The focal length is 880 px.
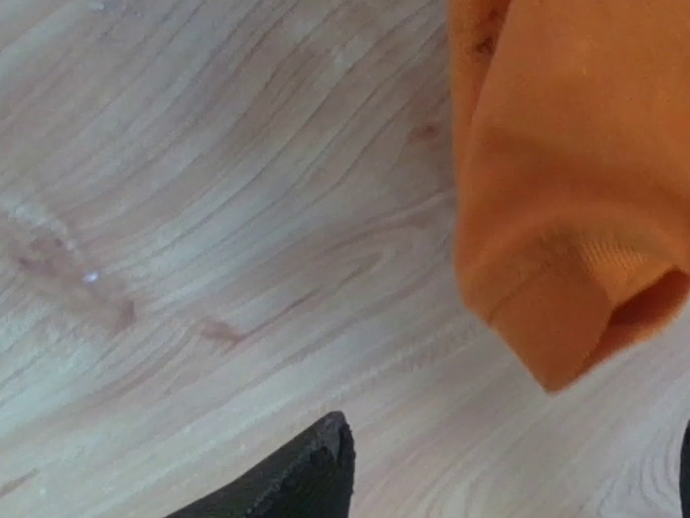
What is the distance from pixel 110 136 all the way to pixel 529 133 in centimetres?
8.2

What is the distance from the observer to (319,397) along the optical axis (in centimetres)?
19.2

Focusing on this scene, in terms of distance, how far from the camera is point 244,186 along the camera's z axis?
17.2 centimetres

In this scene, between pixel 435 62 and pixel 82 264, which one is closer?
pixel 435 62

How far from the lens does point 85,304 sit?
0.187 meters

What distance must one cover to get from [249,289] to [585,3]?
0.093 m

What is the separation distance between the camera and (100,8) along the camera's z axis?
0.524 feet

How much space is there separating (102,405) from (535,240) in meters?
0.112

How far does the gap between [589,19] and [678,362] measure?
9.4 centimetres

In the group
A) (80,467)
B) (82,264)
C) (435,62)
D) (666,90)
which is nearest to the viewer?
(666,90)

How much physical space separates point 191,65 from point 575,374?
0.280 feet

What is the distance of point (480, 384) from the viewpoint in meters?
0.187

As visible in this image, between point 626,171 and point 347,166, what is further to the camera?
point 347,166

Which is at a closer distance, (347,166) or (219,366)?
(347,166)

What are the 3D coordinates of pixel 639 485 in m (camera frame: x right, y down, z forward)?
(0.070, 0.054, 0.197)

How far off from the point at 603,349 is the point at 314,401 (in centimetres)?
7.7

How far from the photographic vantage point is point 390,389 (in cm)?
18.9

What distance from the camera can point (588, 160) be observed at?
12.0cm

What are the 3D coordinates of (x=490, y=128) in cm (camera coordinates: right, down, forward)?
(2.1, -1.9, 12.7)

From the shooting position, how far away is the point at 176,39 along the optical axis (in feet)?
0.527

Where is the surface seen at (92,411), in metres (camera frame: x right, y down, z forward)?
(-0.053, 0.033, 0.198)

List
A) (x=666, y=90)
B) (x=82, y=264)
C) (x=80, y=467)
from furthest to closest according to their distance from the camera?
1. (x=80, y=467)
2. (x=82, y=264)
3. (x=666, y=90)

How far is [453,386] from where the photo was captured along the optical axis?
188 mm
